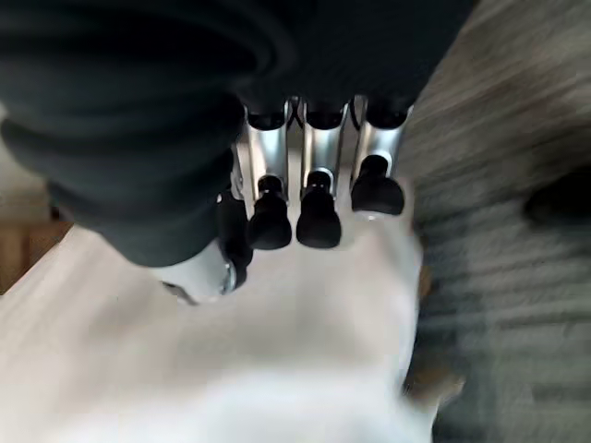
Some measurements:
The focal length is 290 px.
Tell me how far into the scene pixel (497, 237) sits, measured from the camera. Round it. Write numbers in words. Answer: fifty-two centimetres
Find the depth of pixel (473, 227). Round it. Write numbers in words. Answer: fifty-four centimetres
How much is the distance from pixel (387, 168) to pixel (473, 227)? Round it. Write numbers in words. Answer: fifty-three centimetres
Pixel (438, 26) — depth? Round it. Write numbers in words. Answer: six centimetres
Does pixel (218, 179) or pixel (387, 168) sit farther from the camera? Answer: pixel (387, 168)
